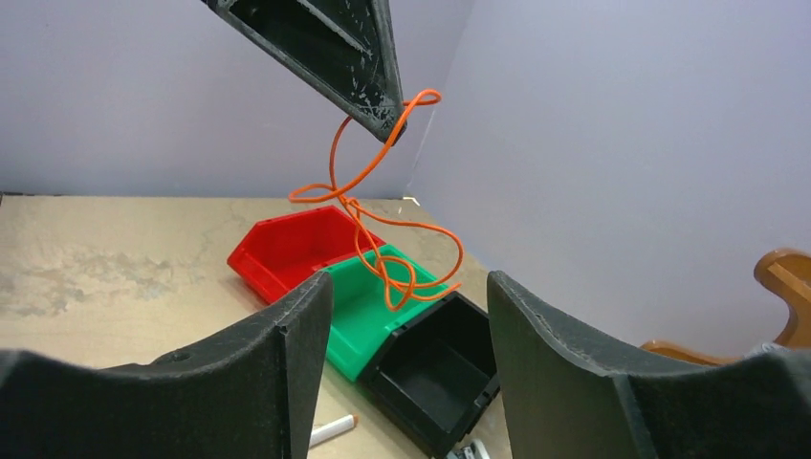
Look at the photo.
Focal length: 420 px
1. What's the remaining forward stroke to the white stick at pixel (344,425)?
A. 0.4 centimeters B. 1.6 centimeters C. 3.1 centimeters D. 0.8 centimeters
C. 3.1 centimeters
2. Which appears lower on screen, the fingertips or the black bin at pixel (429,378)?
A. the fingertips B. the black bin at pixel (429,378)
B. the black bin at pixel (429,378)
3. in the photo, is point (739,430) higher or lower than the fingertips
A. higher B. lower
B. lower
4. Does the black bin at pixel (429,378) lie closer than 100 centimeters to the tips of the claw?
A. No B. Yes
B. Yes
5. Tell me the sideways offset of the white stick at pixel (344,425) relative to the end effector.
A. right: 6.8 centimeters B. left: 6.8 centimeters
B. left: 6.8 centimeters
